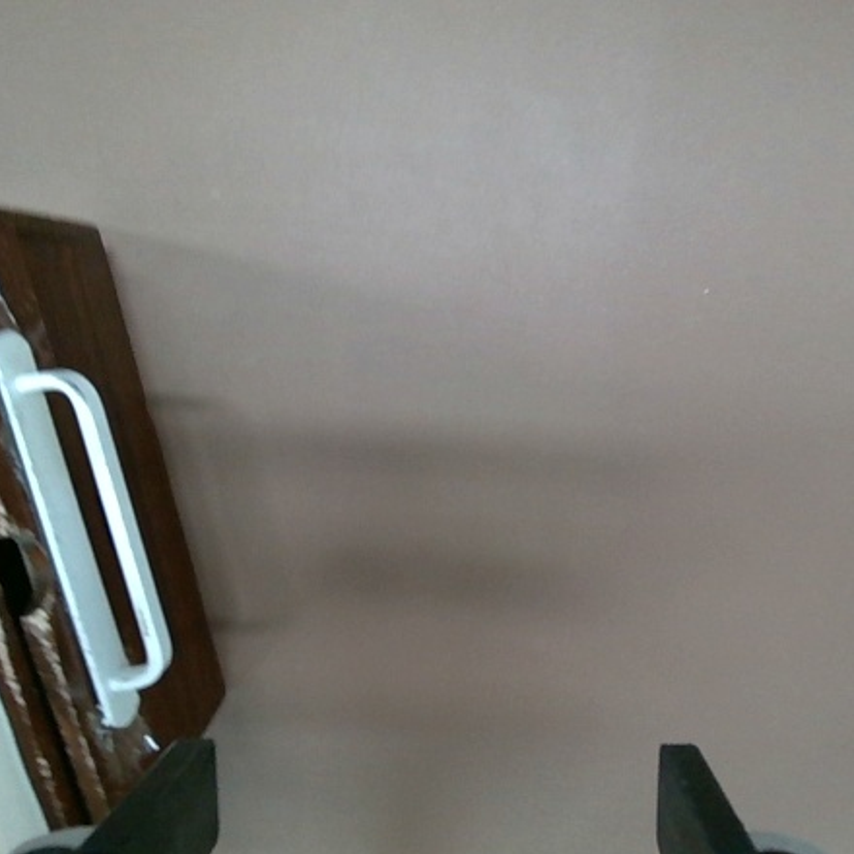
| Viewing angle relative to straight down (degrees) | 13 |
